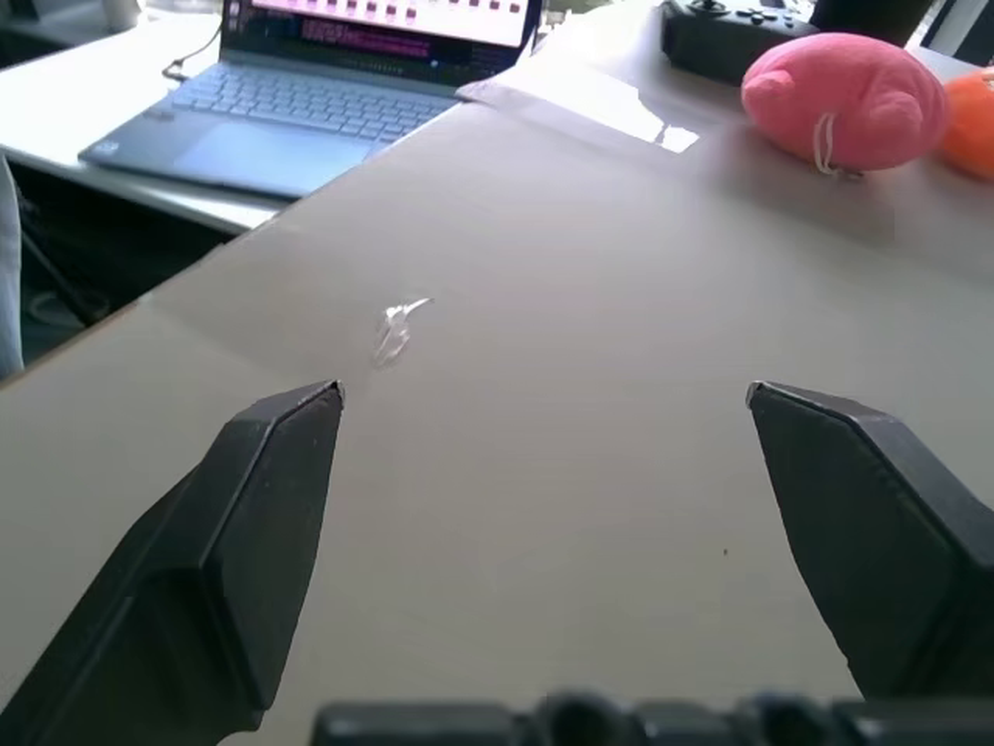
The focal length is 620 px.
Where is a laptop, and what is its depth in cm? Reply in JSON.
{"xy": [334, 94], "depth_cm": 50.8}
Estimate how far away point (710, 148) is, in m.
0.311
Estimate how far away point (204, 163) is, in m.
0.402
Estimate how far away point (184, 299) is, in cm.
18.9
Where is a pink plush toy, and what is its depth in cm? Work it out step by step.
Pixel: (847, 97)
Endpoints: (844, 34), (844, 168)
Apparent size = 168 - 34 = 134 px
Actual size ≈ 6.5 cm
Distance = focal length * actual size / apparent size = 620 * 6.5 / 134 = 30.1 cm
